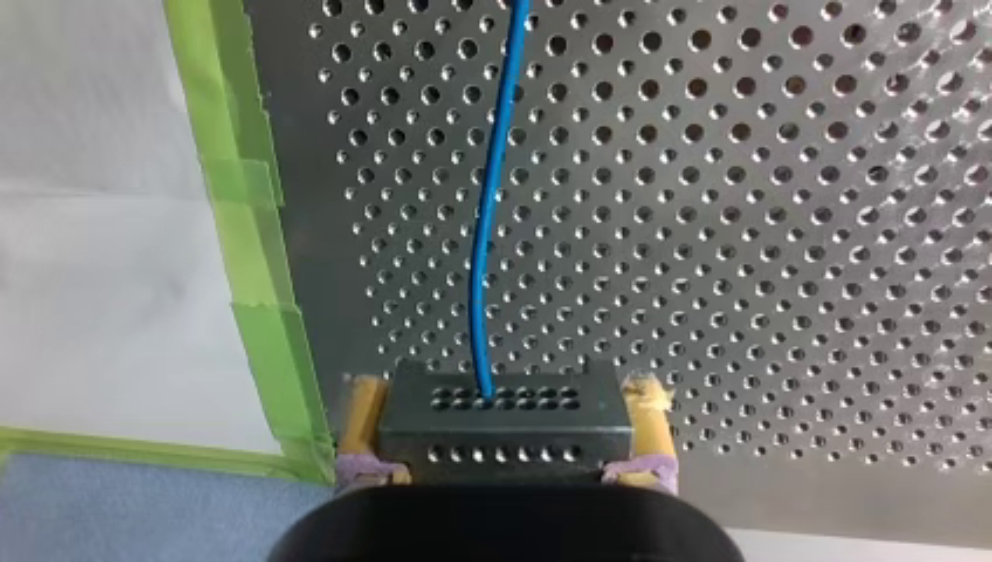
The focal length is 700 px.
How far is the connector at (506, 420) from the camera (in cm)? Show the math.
Real size: about 3.9 cm
Endpoints: (379, 423), (625, 419)
Size in pixels = sqrt((625 - 379)^2 + (423 - 419)^2) = 246 px
Depth = focal length * real size / size in pixels = 700 * 3.9 / 246 = 11.1 cm
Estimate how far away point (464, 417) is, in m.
0.111
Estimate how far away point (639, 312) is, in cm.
37.5
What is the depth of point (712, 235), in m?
0.342
